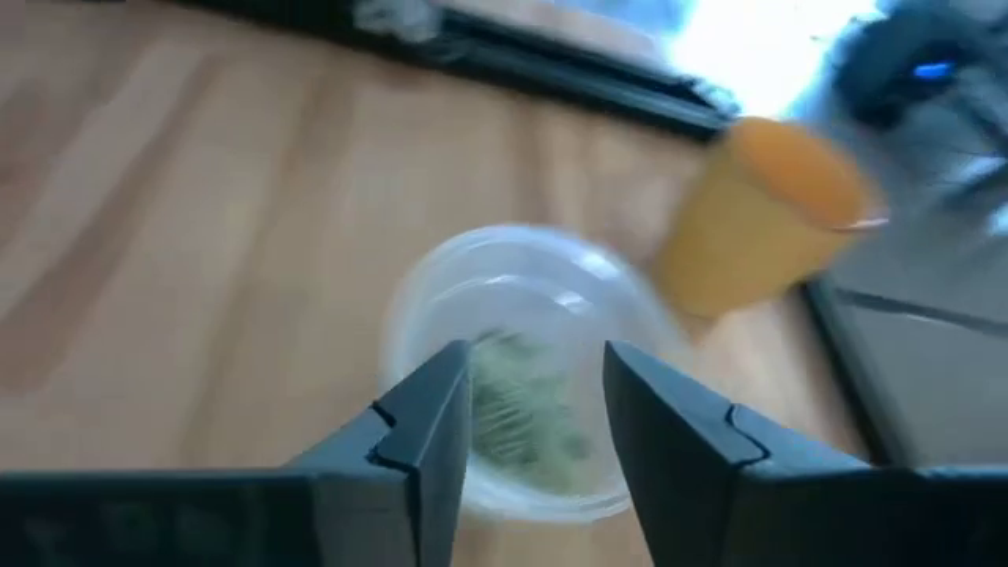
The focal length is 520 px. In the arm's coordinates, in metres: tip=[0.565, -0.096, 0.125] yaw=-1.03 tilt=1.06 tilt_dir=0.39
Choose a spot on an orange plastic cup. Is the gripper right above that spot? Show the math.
Orange plastic cup: pixel (764, 216)
Going straight down, the gripper lands at: (441, 522)
Gap right in the image ≈ 0.133 m
Gap up in the image ≈ 0.126 m
Image right, in the arm's axes = (cos(yaw), sin(yaw)) = (cos(-1.03), sin(-1.03)) = (0.515, -0.857)
Image up, in the arm's axes = (-sin(yaw), cos(yaw)) = (0.857, 0.515)
Move = gap right × image right + gap up × image up = 0.133 × (0.515, -0.857) + 0.126 × (0.857, 0.515) = (0.176, -0.049) m
Goal = tip + move = (0.565, -0.096) + (0.176, -0.049) = (0.741, -0.145) m
Length of the move = √(0.176² + (-0.049)²) = 0.183 m
Lined up (within 0.02 m)? 0.183 ≥ 0.02, so no
